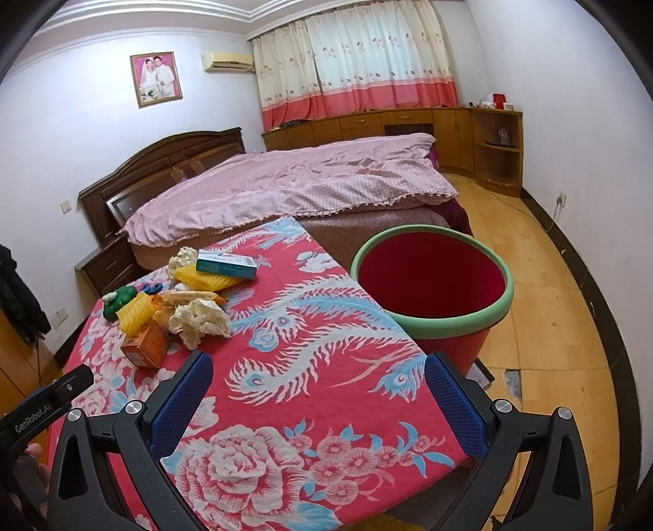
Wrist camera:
The distance from the camera to the spot at pixel 524,220 is 4 ft.
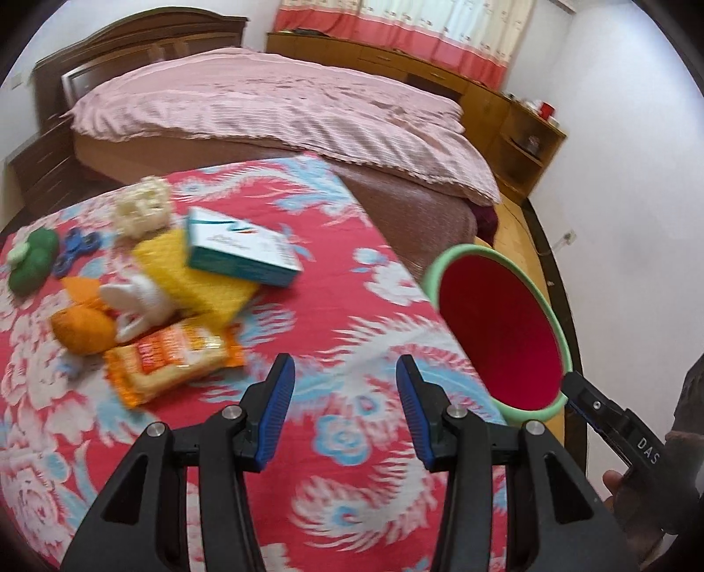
The distance from the camera to the spot at pixel 513,246 is 5 ft.
